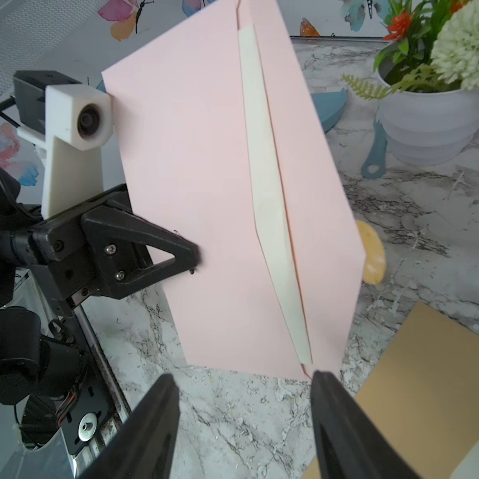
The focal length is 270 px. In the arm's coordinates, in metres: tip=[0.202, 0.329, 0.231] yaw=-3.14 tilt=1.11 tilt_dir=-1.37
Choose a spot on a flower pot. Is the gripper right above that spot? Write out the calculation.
Flower pot: at (432, 120)
Where the gripper would land: (321, 424)
Error right in the image ≈ 0.168 m
Error up in the image ≈ 0.251 m
Image right, in the arm's axes = (cos(yaw), sin(yaw)) = (cos(-3.14), sin(-3.14)) = (-1.000, -0.002)
Image up, in the arm's axes = (-sin(yaw), cos(yaw)) = (0.002, -1.000)
Move = error right · image right + error up · image up = 0.168 · (-1.000, -0.002) + 0.251 · (0.002, -1.000) = (-0.167, -0.251) m
Goal = tip + move = (0.202, 0.329) + (-0.167, -0.251) = (0.035, 0.078) m
Distance to move = √((-0.167)² + (-0.251)²) = 0.301 m
Lined up (within 0.02 m)? 0.301 ≥ 0.02, so no
